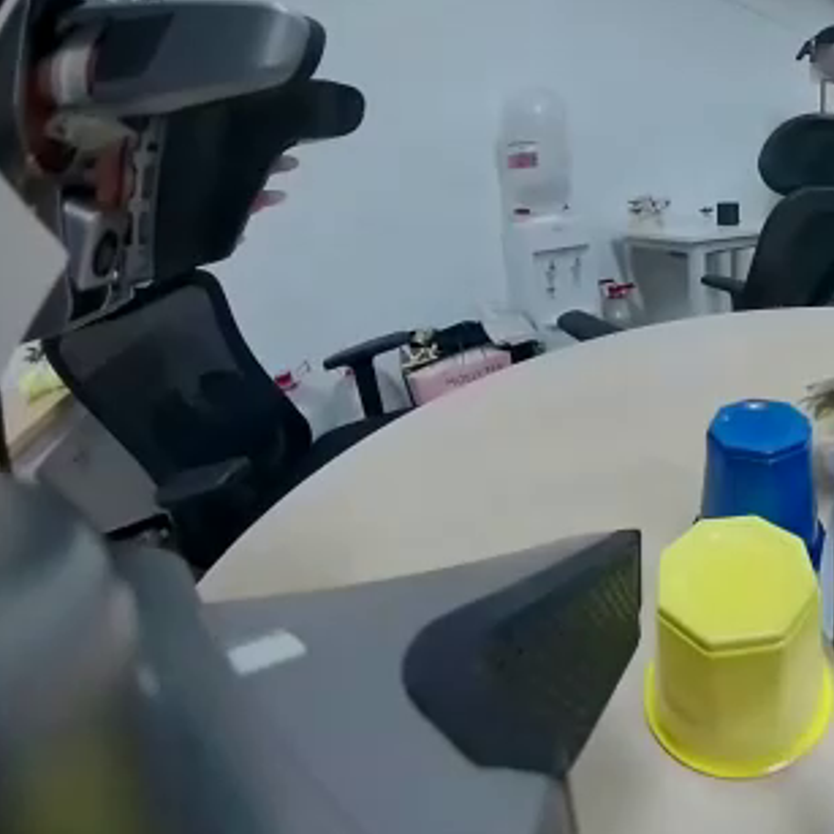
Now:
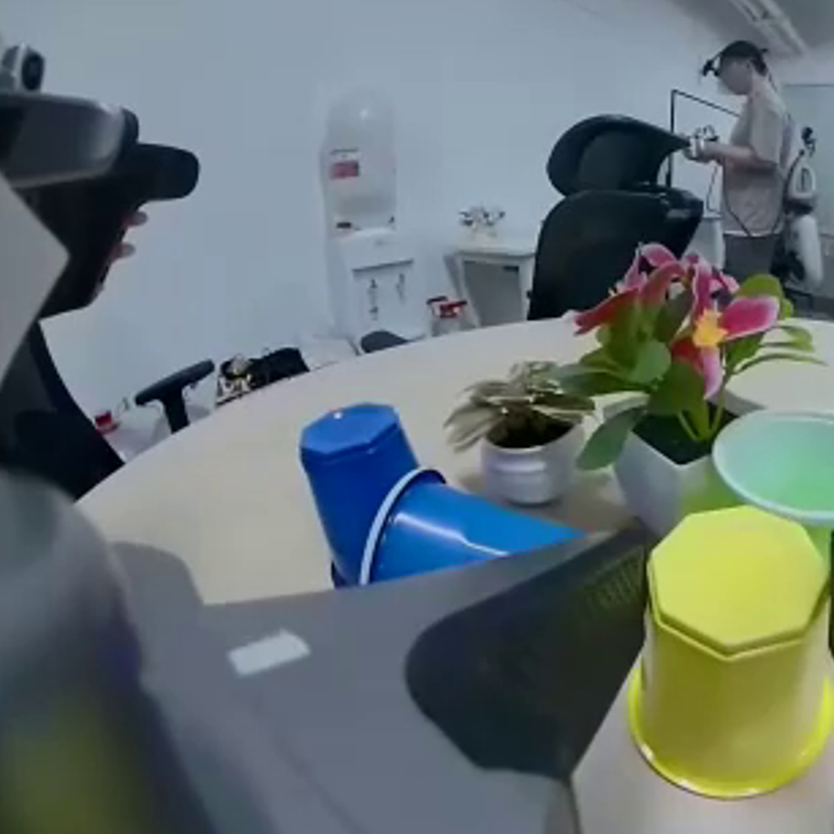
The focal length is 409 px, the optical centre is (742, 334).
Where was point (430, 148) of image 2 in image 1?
[598, 140]
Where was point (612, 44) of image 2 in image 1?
[760, 35]
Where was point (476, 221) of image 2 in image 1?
[644, 209]
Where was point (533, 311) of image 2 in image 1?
[742, 301]
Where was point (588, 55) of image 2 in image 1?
[738, 47]
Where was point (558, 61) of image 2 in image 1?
[711, 54]
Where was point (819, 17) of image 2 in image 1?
out of view
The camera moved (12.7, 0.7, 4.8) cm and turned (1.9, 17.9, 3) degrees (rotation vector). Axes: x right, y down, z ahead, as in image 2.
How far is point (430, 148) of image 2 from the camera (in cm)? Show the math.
In image 1: (598, 140)
Lens distortion: too large to triangulate
Depth by eye ≈ 146.8 cm
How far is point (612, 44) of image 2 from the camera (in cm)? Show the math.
In image 1: (760, 35)
Lens distortion: too large to triangulate
Depth by eye ≈ 229.6 cm
